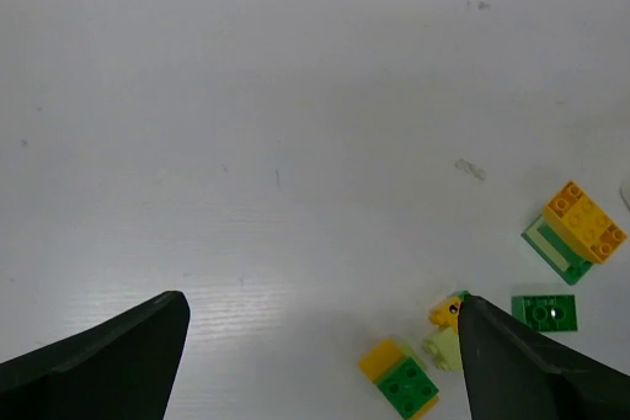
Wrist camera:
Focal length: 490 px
the orange-yellow brick at pixel (574, 216) real-world length: 6.2 centimetres
breadth of the orange-yellow brick at pixel (574, 216): 3.5 centimetres
the dark green brick at pixel (404, 384) measured width: 3.0 centimetres
the orange-yellow brick at pixel (574, 216) camera distance: 37.2 centimetres
